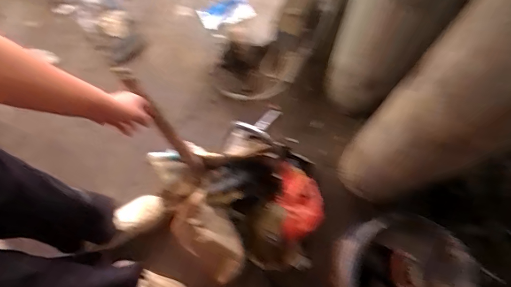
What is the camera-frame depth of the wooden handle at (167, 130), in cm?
94.5
